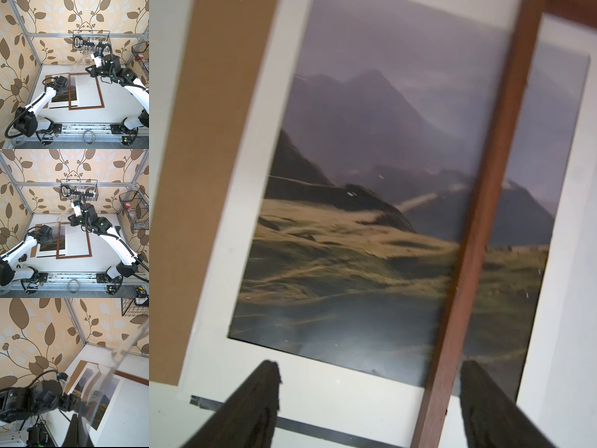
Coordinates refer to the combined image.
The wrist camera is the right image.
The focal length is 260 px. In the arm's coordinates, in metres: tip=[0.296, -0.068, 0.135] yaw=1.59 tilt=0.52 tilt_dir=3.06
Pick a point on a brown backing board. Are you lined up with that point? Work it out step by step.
Brown backing board: pixel (171, 199)
Where the gripper would land: (359, 300)
Offset right in the image ≈ -0.162 m
Offset up in the image ≈ 0.082 m
Image right, in the arm's axes = (cos(yaw), sin(yaw)) = (cos(1.59), sin(1.59)) = (-0.019, 1.000)
Image up, in the arm's axes = (-sin(yaw), cos(yaw)) = (-1.000, -0.019)
Move = offset right * image right + offset up * image up = -0.162 * (-0.019, 1.000) + 0.082 * (-1.000, -0.019) = (-0.079, -0.164) m
New position = tip + move = (0.296, -0.068) + (-0.079, -0.164) = (0.217, -0.232) m
Length of the move = sqrt((-0.079)^2 + (-0.164)^2) = 0.182 m
Lined up (within 0.02 m)? 0.182 >= 0.02, so no
